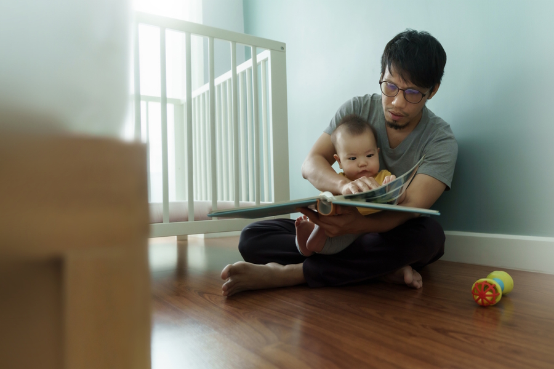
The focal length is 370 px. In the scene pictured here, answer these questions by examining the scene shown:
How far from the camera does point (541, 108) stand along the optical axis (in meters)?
1.03

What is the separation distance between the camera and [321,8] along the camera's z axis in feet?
6.15

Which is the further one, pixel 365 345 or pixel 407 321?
pixel 407 321

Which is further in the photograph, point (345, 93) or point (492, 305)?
point (345, 93)

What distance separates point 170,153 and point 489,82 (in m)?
2.19

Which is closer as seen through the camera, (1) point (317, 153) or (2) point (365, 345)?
(2) point (365, 345)

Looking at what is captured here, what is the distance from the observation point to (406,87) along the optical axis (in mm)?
1025

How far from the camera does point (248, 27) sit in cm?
267

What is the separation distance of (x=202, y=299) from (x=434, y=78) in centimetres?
84

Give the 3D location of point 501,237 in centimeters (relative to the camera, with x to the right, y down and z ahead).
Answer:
(68, 16, 112)

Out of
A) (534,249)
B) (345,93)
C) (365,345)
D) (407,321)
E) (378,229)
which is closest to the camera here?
(365,345)

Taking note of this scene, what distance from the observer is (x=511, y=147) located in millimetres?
1098

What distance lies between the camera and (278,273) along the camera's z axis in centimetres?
90

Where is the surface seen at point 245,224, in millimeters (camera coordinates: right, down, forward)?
(-116, 145, 1357)

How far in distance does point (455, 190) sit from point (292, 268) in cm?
68

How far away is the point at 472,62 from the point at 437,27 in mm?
191

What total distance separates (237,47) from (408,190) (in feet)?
6.96

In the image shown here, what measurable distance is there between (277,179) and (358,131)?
45cm

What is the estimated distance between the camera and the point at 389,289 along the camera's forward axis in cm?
88

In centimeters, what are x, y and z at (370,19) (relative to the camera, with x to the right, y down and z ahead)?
(39, -69, 155)

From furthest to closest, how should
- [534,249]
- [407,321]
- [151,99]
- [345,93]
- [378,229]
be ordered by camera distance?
[151,99], [345,93], [534,249], [378,229], [407,321]

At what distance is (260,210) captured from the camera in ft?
2.04

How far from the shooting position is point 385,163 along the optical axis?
1188mm
